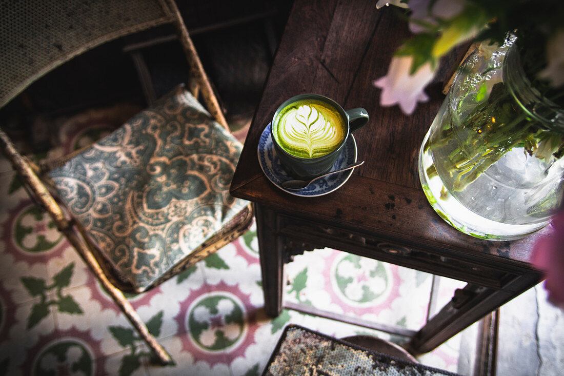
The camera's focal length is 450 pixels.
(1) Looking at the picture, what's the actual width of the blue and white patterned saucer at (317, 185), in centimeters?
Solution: My estimate is 13.7 centimeters.
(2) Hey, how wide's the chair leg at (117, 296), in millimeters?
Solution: Around 24 millimeters, I'd say.
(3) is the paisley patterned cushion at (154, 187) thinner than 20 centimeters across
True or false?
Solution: false
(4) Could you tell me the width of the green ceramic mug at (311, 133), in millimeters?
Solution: Somewhere near 108 millimeters.
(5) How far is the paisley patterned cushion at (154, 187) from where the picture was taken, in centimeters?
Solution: It's about 94.6 centimeters away.
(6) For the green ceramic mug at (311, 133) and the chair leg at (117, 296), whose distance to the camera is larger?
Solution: The chair leg, I'd say.
